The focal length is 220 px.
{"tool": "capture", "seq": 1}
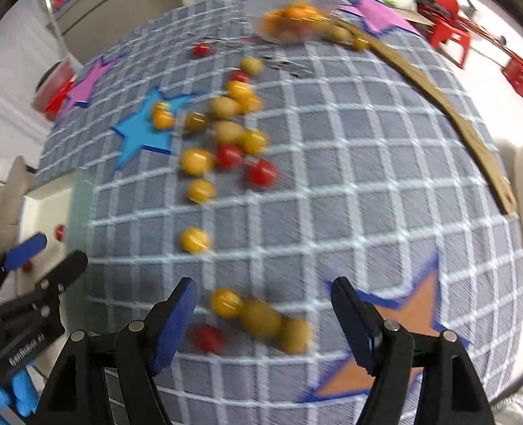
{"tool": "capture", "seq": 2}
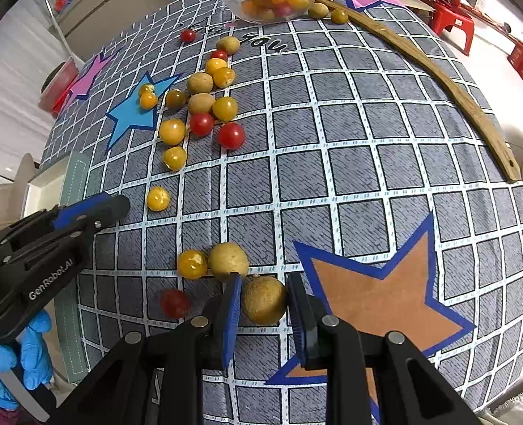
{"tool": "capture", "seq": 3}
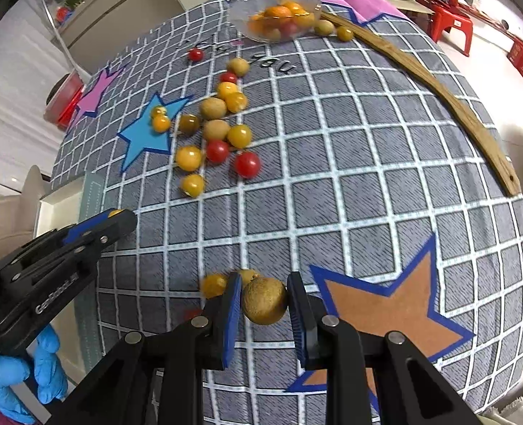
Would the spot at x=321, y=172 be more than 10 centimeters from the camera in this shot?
yes
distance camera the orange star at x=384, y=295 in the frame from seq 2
Somewhere near 12.3 centimeters.
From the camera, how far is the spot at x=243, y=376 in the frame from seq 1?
The spot at x=243, y=376 in the frame from seq 1 sits about 14.0 centimeters away.
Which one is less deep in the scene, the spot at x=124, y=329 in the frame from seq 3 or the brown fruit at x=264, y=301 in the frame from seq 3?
The closer one is the brown fruit at x=264, y=301 in the frame from seq 3.
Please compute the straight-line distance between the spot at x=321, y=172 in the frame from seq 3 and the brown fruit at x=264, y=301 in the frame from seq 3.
About 11.4 centimeters, straight-line.
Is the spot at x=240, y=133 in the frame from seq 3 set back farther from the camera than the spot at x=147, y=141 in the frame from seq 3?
no
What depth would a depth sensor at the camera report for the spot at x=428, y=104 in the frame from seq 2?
The depth is 14.5 centimeters.
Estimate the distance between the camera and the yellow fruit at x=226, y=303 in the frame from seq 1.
14.6 centimeters.
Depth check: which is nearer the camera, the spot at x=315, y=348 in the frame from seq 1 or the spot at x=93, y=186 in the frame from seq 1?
Closer: the spot at x=315, y=348 in the frame from seq 1
